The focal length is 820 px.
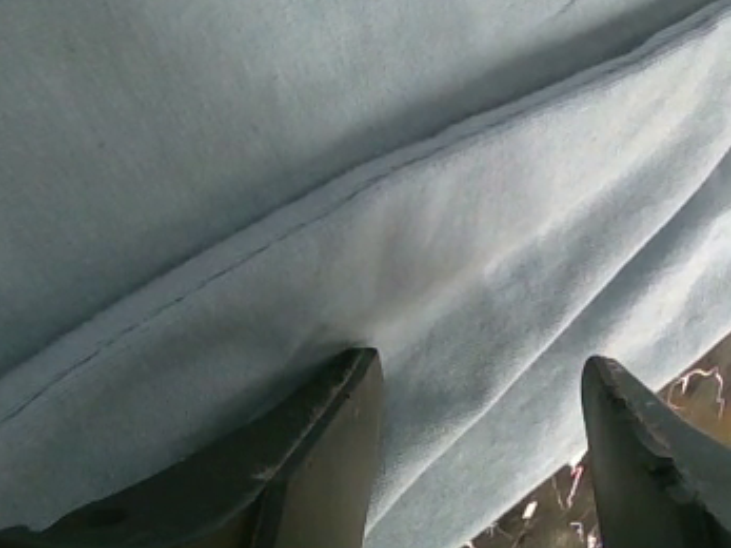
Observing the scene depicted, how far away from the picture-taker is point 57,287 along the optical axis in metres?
0.111

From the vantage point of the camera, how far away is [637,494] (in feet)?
0.330

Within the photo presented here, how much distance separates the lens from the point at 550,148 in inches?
5.60

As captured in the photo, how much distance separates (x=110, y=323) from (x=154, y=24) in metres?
0.040

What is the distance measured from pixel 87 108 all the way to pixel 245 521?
5.3 centimetres

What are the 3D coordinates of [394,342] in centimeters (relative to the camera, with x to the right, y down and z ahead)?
(0.6, 1.2, 14.9)

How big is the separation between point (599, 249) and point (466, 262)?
35 mm

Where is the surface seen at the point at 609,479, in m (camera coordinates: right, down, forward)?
(0.038, 0.032, 0.122)

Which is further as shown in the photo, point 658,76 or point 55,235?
point 658,76

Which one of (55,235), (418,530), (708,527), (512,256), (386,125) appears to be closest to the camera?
(708,527)

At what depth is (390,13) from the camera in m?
0.118

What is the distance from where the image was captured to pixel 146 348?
0.387 feet

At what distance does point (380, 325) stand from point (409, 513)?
51 millimetres

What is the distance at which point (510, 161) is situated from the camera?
5.47 inches

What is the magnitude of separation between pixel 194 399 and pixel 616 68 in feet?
0.303

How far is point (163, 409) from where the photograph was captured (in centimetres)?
12.4

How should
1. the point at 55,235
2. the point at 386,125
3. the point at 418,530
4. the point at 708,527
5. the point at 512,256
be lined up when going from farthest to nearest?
the point at 418,530, the point at 512,256, the point at 386,125, the point at 55,235, the point at 708,527

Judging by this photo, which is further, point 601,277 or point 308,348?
point 601,277

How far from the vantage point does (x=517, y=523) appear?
0.771ft

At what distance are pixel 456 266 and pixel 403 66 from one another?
39mm

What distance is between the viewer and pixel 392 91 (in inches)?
4.94

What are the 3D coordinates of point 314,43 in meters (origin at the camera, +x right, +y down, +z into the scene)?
(-0.007, -0.031, 0.114)

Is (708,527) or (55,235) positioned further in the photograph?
(55,235)
